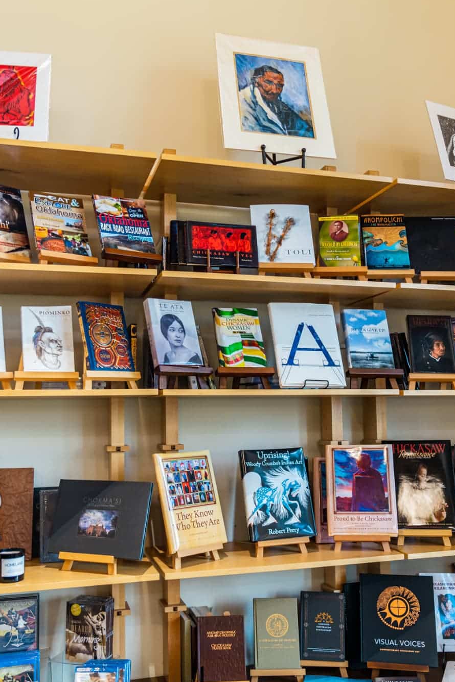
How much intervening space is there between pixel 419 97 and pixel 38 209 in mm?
1803

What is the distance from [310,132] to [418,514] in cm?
148

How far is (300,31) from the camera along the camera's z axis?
2827mm

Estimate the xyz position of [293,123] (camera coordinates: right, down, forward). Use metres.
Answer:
(0.24, -0.80, 2.45)

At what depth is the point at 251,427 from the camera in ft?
8.31

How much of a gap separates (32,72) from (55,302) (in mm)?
770

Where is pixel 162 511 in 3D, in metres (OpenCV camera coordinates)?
(-0.22, 0.57, 2.16)

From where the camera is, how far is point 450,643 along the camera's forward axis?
2374 millimetres

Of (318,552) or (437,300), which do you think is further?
(437,300)

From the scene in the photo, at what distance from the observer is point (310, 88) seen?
251cm

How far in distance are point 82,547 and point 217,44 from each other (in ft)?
5.91

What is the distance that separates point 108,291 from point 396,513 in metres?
1.32

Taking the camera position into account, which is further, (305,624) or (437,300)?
(437,300)

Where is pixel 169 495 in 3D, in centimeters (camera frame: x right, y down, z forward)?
(-19, 51, 211)

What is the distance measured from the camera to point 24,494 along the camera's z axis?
84.6 inches

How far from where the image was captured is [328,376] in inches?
92.6

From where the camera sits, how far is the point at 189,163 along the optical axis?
2.19 meters

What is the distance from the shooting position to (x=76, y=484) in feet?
6.97

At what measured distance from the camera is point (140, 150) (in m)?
2.47

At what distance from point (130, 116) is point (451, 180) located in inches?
50.2
